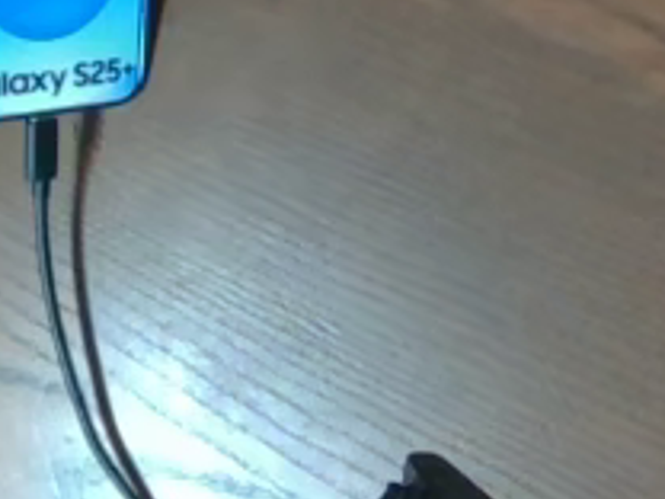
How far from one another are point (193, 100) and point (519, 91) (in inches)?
4.33

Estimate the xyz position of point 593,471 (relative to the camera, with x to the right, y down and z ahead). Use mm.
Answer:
(81, 71, 363)

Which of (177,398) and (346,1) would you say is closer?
(346,1)

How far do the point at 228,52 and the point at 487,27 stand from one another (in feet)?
0.29

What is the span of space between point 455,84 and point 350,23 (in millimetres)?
40

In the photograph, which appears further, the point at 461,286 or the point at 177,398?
the point at 177,398

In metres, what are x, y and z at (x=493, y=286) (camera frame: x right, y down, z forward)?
(0.051, 0.011, 0.360)

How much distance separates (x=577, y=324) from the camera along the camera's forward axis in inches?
14.04

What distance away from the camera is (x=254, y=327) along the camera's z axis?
37.7 centimetres

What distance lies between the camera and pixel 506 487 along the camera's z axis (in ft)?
1.21

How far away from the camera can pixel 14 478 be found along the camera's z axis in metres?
0.41

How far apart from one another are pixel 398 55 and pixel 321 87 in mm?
28

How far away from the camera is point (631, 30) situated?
1.118 feet

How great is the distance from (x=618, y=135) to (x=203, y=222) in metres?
0.14

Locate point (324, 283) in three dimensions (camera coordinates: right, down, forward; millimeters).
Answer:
(-4, 11, 370)

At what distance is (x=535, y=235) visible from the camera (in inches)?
13.97

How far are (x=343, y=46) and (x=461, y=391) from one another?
123 millimetres

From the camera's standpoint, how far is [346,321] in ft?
1.22

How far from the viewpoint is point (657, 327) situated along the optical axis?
0.35 m

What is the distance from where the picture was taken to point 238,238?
1.225 feet

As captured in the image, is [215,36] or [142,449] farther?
[142,449]
